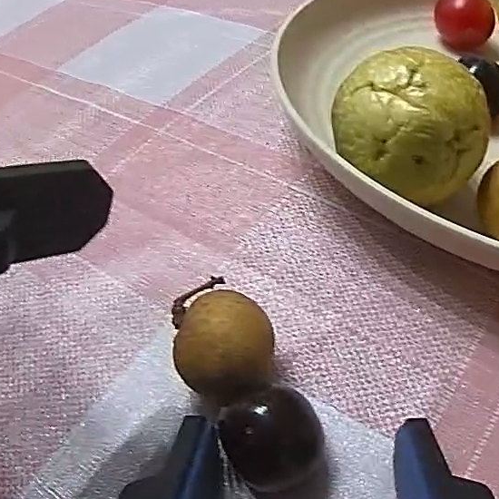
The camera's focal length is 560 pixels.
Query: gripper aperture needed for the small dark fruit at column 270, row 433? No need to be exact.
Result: It's about 2 cm across.
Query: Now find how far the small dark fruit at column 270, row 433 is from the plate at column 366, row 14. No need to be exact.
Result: The distance is about 20 cm.
